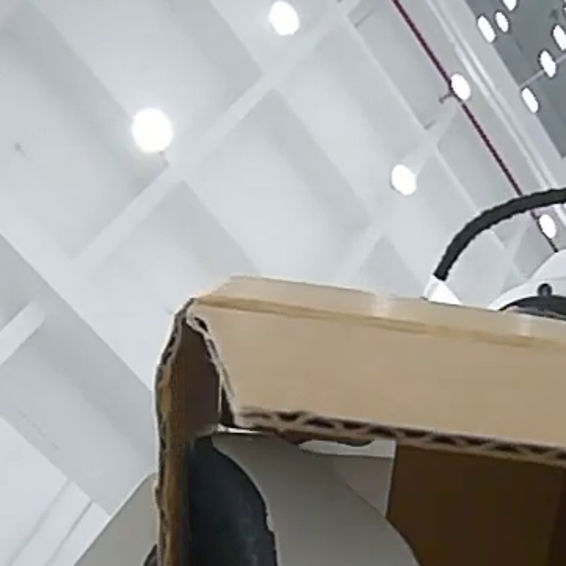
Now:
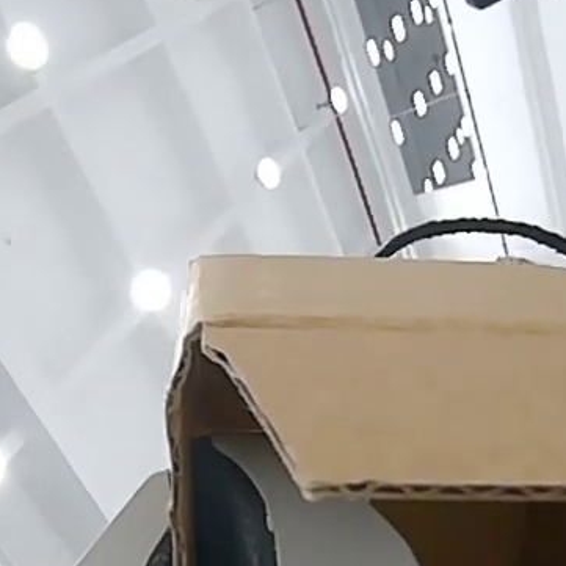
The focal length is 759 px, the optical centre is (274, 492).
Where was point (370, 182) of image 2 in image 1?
[512, 158]
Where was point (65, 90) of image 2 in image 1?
[194, 158]
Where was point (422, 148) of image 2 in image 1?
[561, 108]
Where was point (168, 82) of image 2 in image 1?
[286, 123]
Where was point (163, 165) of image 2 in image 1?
[298, 203]
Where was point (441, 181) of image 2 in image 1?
out of view
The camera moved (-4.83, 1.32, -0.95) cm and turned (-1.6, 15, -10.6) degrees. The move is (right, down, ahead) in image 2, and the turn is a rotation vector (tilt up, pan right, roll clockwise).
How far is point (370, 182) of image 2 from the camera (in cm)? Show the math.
Same point in image 1: (512, 158)
Lens distortion: too large to triangulate
Depth ≈ 812.7 cm
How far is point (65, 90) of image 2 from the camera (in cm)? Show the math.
Same point in image 1: (194, 158)
Lens distortion: too large to triangulate
Depth ≈ 495.6 cm
